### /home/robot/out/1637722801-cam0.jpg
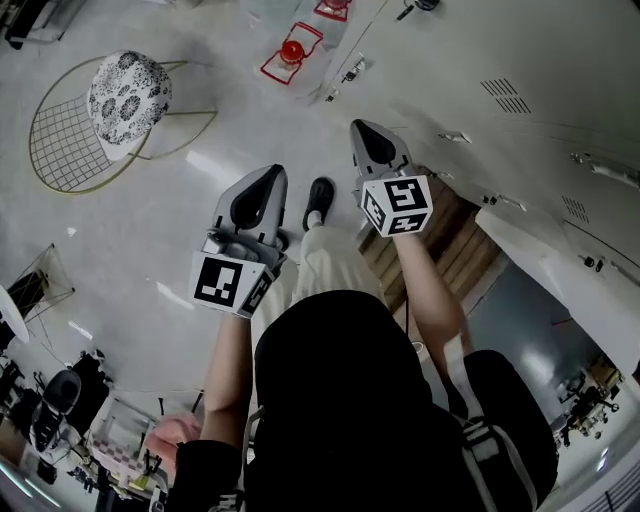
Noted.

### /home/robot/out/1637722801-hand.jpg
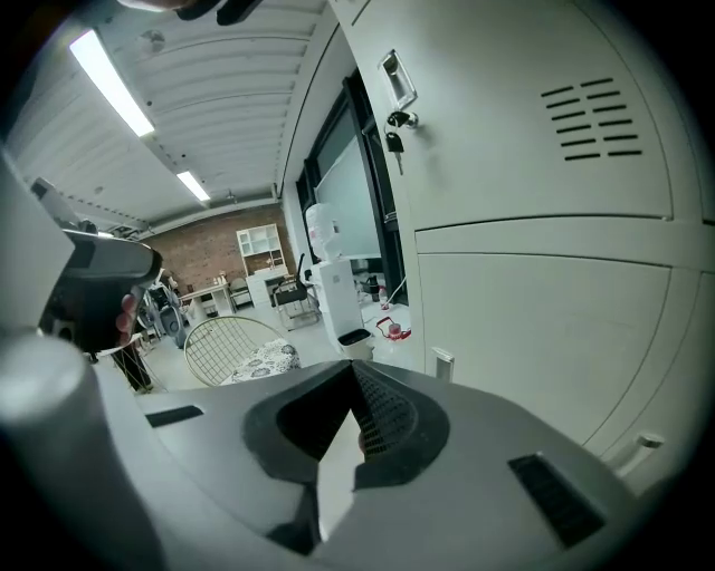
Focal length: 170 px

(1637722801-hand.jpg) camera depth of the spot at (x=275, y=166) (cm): 285
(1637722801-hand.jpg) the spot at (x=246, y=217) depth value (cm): 367
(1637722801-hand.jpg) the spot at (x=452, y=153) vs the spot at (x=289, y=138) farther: spot at (x=289, y=138)
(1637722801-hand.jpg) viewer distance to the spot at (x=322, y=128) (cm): 182
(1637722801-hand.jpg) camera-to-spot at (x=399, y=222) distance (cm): 24
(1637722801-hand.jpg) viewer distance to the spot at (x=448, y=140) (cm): 13
